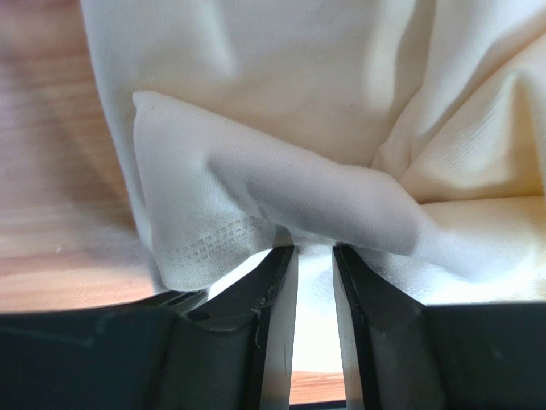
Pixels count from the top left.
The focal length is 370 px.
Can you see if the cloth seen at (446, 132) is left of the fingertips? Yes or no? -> No
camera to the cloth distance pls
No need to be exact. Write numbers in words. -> Ten centimetres
